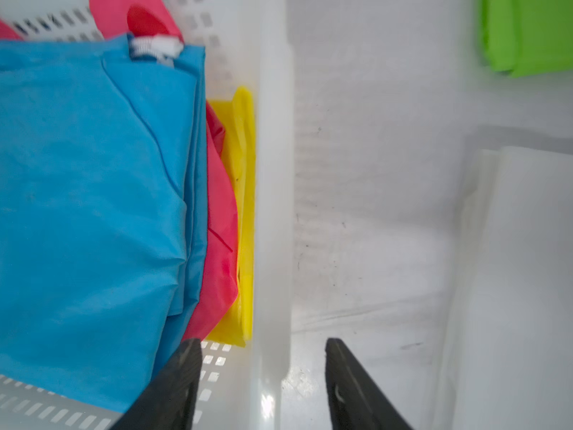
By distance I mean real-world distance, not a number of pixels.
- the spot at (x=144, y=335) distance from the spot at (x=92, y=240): 0.062 metres
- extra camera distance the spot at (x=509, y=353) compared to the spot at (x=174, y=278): 0.057 metres
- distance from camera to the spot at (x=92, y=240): 0.135 metres
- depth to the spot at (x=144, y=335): 0.128 metres
